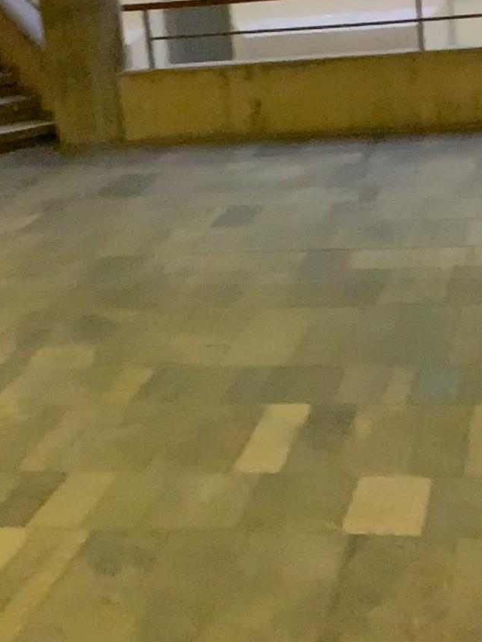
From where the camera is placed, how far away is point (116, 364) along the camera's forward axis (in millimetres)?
4174

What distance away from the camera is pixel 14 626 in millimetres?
2724

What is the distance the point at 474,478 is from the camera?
10.3 feet

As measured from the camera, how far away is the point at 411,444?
3357 mm

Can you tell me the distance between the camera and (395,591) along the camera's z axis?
2.69 m

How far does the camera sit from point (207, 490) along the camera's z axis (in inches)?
128

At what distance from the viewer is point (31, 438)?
12.1 ft

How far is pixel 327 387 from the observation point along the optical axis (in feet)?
12.5

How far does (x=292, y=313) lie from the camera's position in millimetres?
4455
